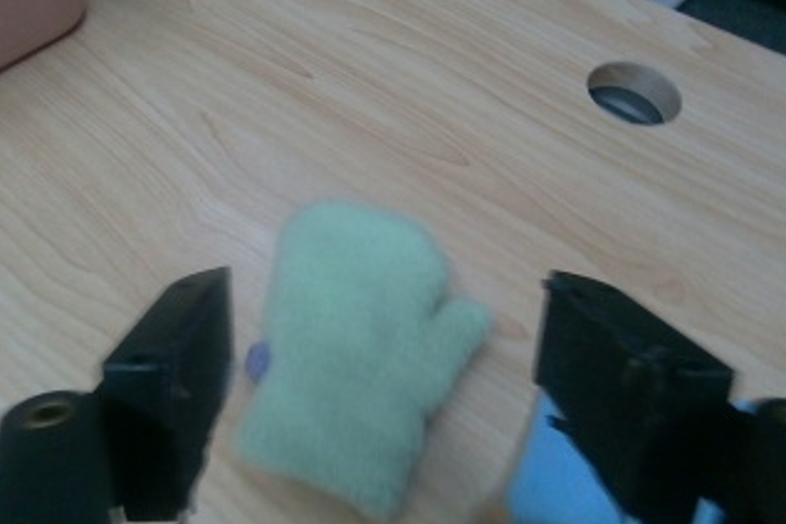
Confirm or deny: the green mitten is wider than 0.05 metres. Return a boolean. true
Depth reading at the green mitten? Reply in plain English. I'd say 0.195 metres.
